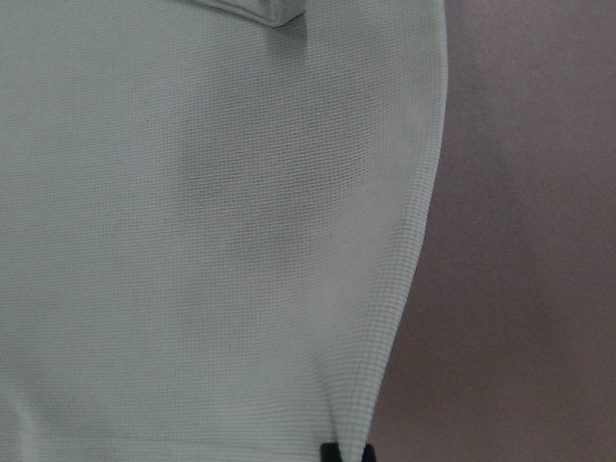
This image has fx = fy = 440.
distance camera the spot at pixel column 188, row 276 0.246 m
Find the real distance, not the image one, between the spot at pixel column 188, row 276 and the spot at pixel column 236, row 199. 0.050 m
what depth is the spot at pixel column 180, row 414 at 0.236 m
how much further back is the spot at pixel column 515, row 178 compared to the spot at pixel column 346, row 394 0.067 m
Looking at this photo, what's the depth of the spot at pixel column 189, row 50? 0.260 m
Is the gap between the camera and the spot at pixel column 4, row 76 smaller than 0.51 m? yes
